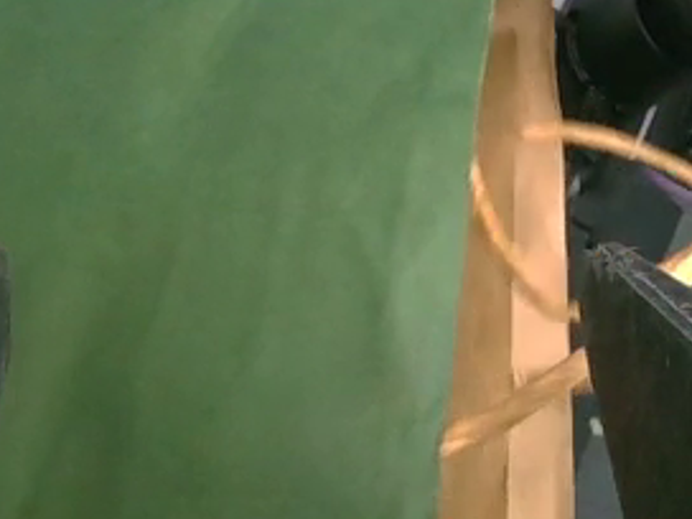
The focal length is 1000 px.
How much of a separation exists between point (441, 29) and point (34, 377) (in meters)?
0.105

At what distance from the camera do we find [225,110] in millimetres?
200

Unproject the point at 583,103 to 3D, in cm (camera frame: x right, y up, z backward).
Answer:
(12.7, 8.4, -52.6)

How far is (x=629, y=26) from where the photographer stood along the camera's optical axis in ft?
1.610

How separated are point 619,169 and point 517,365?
12.54 inches

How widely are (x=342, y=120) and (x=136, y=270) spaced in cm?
5.0

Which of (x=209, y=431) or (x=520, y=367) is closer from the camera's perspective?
(x=209, y=431)

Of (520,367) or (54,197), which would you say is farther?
(520,367)

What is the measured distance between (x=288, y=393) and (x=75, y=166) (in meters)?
0.070

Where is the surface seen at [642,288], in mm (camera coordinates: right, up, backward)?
(36, -3, -124)

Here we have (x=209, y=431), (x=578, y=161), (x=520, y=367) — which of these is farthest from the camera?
(x=578, y=161)

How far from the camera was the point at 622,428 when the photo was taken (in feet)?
0.437

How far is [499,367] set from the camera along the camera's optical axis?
247 mm

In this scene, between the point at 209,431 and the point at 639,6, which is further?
the point at 639,6

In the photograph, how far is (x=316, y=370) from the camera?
0.595 ft

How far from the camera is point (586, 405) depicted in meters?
0.496

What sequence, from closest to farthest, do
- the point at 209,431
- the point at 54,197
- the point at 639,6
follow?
the point at 209,431 → the point at 54,197 → the point at 639,6

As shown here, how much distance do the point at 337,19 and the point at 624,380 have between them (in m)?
0.102

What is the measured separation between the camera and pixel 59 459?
19.1cm

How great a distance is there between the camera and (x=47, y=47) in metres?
0.222

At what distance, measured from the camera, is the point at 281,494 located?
0.177 metres

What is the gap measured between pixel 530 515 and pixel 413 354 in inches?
2.74

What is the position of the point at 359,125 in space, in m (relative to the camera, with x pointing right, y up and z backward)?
(0.003, 0.026, -0.191)
